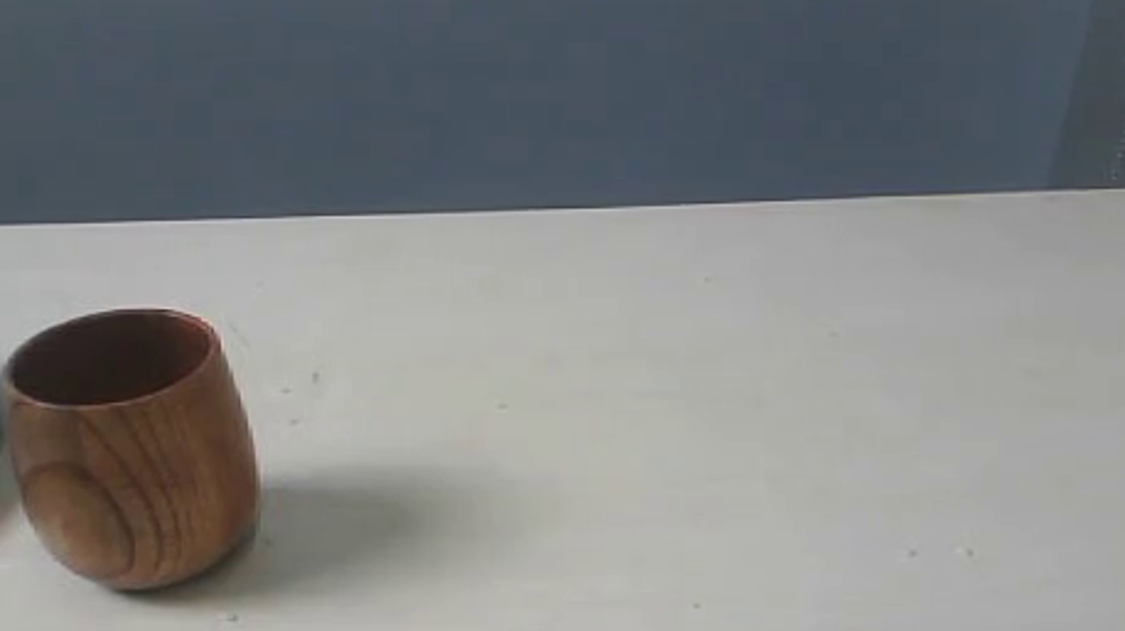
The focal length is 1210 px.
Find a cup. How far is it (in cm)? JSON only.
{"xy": [126, 428], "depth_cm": 35.9}
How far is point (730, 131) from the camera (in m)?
0.91
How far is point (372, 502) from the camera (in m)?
0.44
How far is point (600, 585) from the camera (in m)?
0.40
